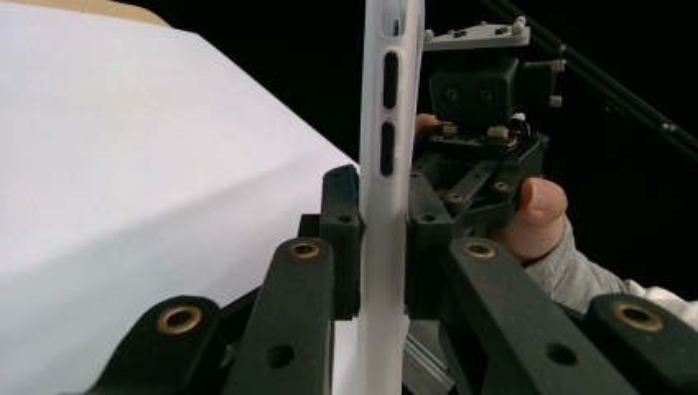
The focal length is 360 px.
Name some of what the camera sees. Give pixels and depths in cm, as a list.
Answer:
- case [392, 124]: 8.0 cm

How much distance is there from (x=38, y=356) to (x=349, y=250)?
0.590ft

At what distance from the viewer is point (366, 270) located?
0.090 metres

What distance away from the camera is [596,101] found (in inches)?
36.01

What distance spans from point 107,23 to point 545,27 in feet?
3.102

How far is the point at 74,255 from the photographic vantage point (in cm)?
21.0

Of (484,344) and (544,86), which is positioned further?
(544,86)

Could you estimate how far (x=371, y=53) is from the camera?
0.256 feet

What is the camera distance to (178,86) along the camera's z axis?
42.3 centimetres

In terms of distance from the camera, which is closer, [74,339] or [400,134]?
[400,134]

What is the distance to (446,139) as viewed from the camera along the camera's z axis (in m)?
0.203

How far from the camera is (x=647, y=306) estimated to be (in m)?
0.060

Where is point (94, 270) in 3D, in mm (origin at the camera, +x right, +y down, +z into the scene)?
(-151, 43, 210)

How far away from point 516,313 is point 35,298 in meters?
0.229

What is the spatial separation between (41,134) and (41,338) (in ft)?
0.534

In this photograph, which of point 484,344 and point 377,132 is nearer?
point 484,344

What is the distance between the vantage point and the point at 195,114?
0.400 meters

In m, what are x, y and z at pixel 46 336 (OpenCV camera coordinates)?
(-0.148, 0.068, 0.174)
